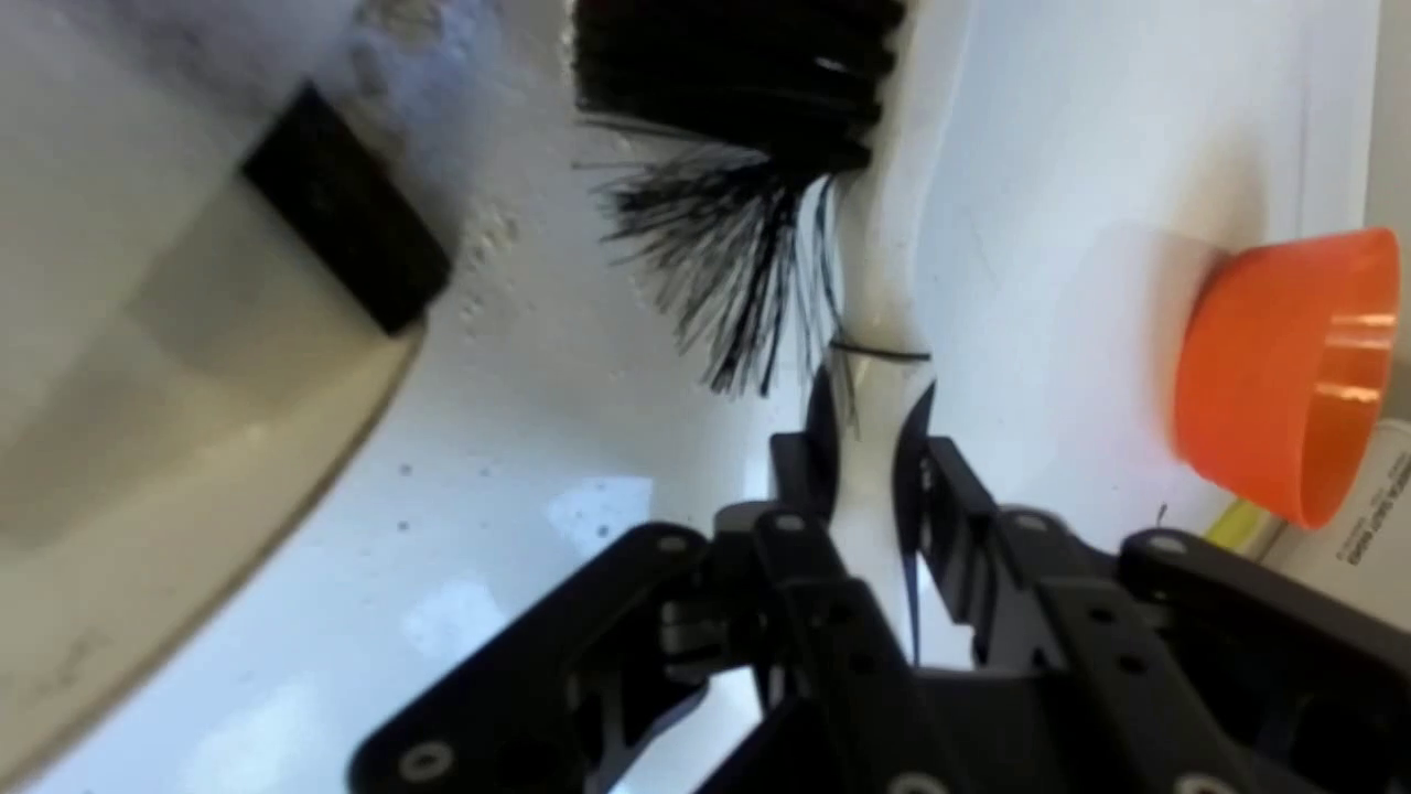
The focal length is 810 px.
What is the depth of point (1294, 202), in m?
0.361
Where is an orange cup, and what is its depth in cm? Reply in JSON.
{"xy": [1257, 376], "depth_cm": 28.9}
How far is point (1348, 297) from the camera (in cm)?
33.2
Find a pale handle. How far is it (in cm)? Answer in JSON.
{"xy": [887, 253], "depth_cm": 14.7}
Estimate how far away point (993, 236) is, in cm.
22.9
